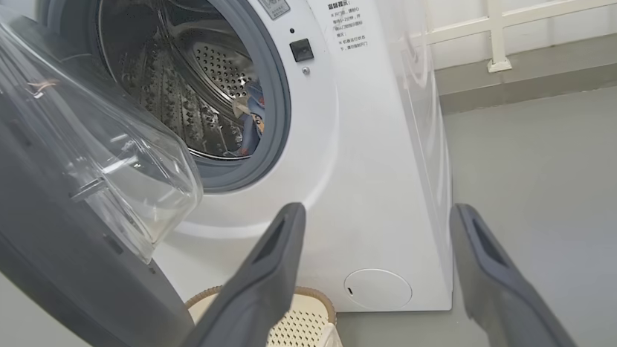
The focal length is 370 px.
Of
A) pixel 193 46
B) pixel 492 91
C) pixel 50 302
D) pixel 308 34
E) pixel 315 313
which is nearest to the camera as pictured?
pixel 50 302

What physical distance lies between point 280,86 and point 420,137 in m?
0.17

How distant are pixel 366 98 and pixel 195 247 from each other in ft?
1.29

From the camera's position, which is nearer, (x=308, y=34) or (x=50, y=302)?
(x=50, y=302)

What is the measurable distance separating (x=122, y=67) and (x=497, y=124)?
887 millimetres

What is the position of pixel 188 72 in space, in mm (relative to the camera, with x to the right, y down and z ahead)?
(-235, -201, 749)

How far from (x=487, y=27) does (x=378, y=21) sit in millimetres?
835

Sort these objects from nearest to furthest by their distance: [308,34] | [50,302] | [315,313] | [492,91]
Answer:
[50,302] → [308,34] → [315,313] → [492,91]

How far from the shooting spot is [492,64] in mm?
1023

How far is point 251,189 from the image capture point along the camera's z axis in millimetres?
533

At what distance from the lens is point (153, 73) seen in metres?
0.69

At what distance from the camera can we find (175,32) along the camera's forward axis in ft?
2.36

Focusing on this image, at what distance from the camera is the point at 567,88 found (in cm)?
92.1

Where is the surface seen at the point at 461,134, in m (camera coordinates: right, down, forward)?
(0.430, -0.109, 0.976)

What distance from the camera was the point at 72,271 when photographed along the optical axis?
0.21 meters

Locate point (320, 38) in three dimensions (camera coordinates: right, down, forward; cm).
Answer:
(1.2, -13.7, 36.2)

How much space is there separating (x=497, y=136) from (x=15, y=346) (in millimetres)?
1273

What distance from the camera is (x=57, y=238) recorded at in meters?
0.21

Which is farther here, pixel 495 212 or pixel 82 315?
pixel 495 212

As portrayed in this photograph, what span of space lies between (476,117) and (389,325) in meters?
0.70

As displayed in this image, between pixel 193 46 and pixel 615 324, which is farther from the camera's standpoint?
pixel 193 46

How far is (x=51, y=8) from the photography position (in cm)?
44.4

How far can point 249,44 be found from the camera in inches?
15.24
